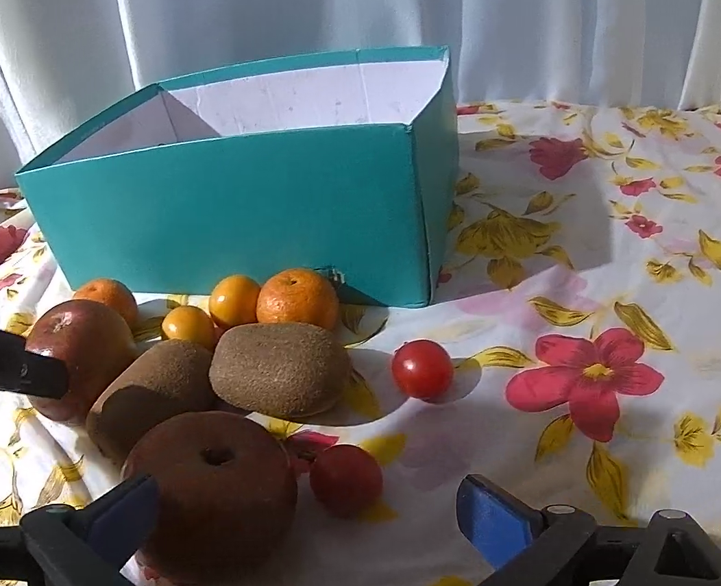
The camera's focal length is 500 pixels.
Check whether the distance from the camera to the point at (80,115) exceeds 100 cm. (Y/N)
N

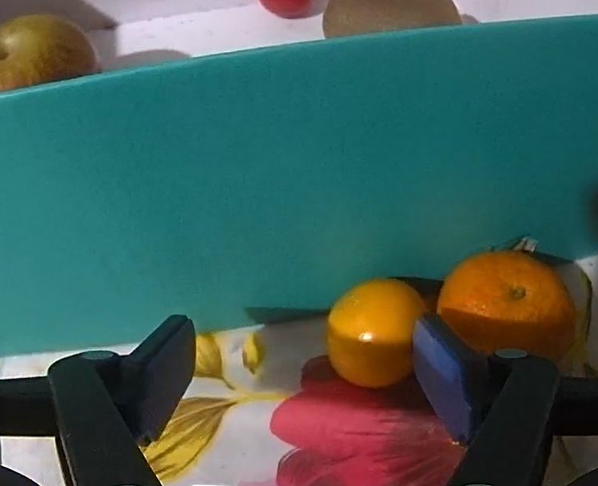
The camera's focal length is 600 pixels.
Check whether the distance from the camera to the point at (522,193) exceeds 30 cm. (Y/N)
N

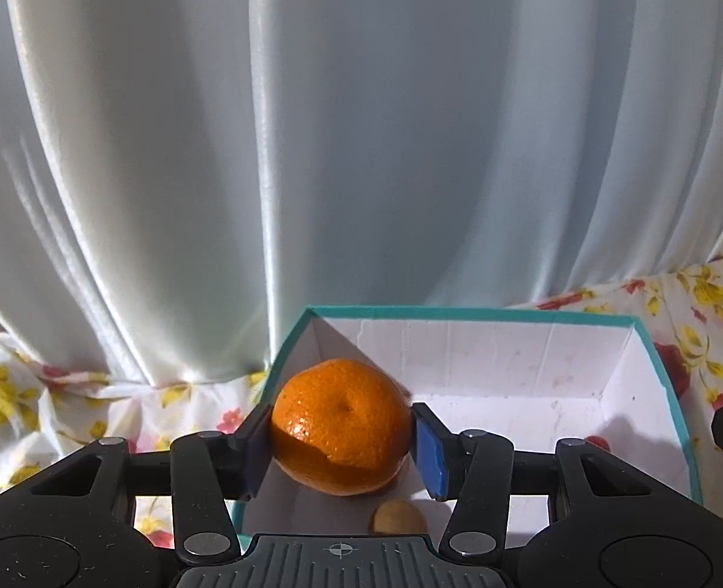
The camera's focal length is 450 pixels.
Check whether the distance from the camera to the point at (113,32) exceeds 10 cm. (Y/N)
Y

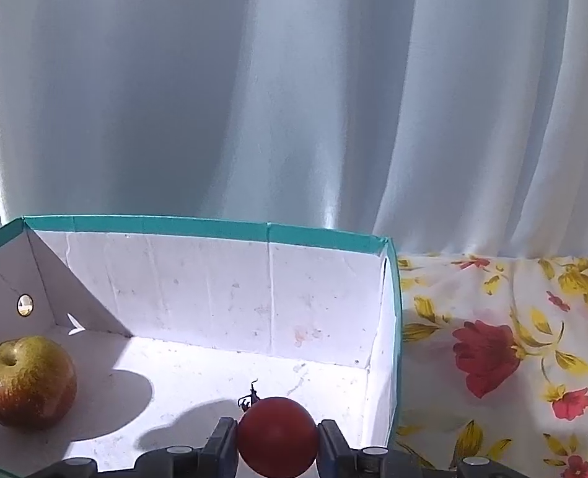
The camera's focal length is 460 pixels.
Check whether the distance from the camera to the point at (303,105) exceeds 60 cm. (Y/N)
N

